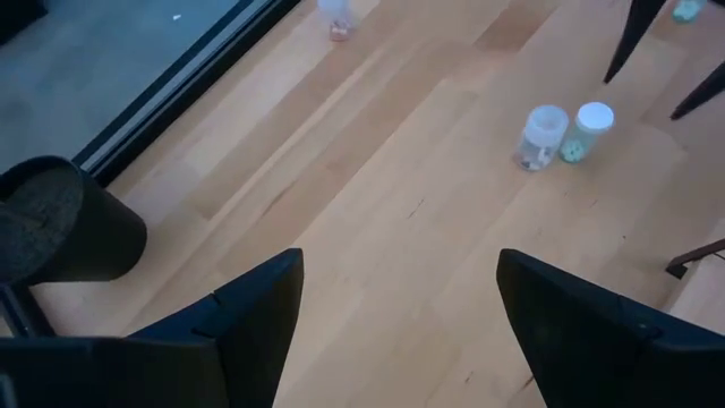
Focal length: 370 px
what sideways move puts the gripper in line with the white lid at (595, 117)? In centimetres, please. Answer in JSON. Count right as positive.
=> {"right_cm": 17.7}
Find the offset of the small whitish medicine bottle at (547, 122) from the fingertip point, expressed in the gripper frame. In centimetres, please. Answer in JSON. Count right and down and forward as positive.
=> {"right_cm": 14.1, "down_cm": -1.8, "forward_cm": 21.4}
To aim the TCP right at the white lid at (595, 117), is that up or down in the image? Answer in JSON.
=> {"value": "up"}
